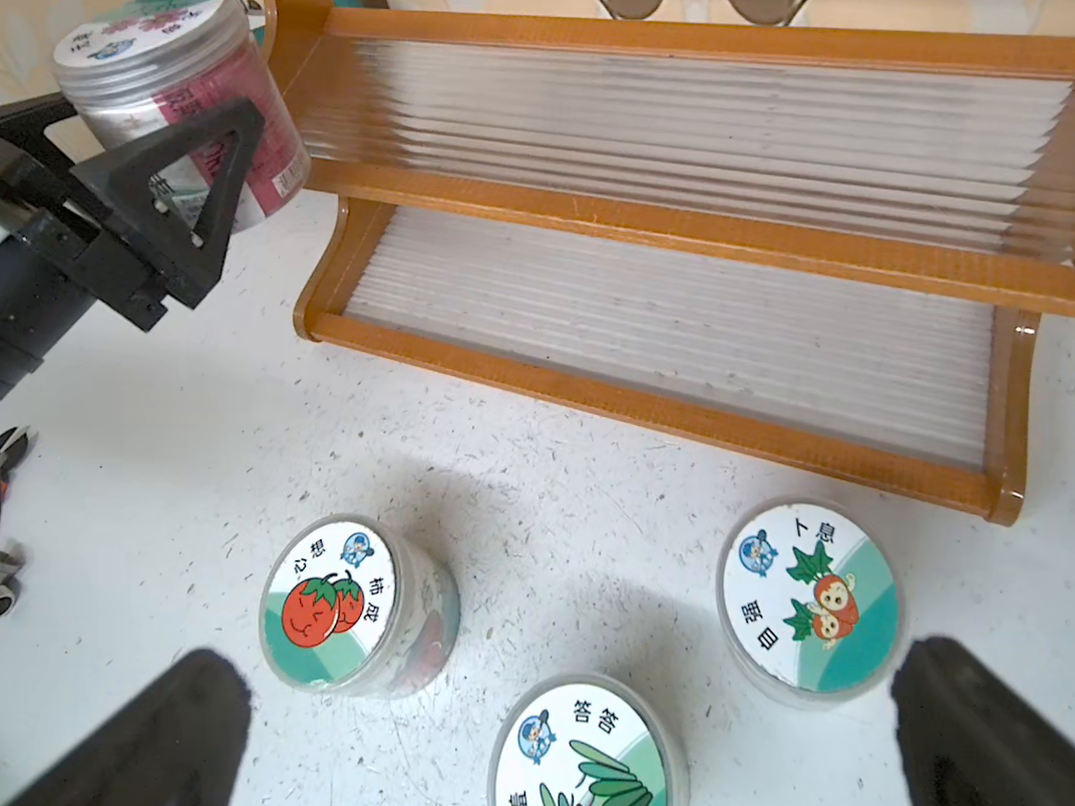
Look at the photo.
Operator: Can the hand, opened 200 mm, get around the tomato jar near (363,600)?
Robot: yes
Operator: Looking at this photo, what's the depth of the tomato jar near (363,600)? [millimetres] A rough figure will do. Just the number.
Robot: 350
